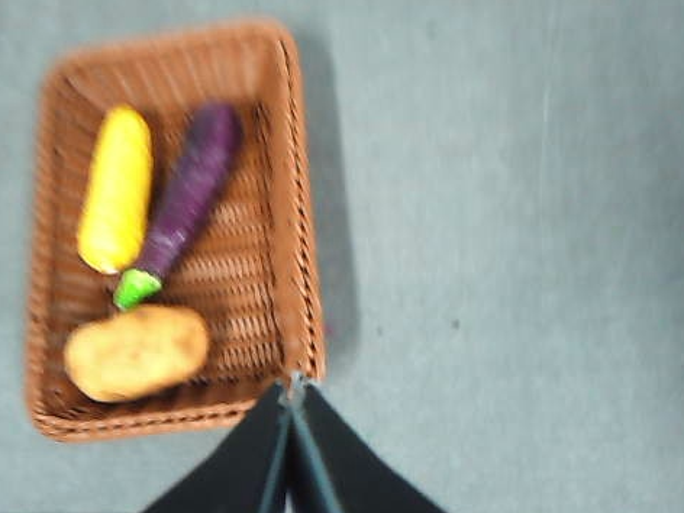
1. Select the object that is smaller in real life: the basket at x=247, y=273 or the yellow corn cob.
yellow corn cob
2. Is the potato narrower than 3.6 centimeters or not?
Nope.
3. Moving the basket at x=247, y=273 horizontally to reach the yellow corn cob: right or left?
left
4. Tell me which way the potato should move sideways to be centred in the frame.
right
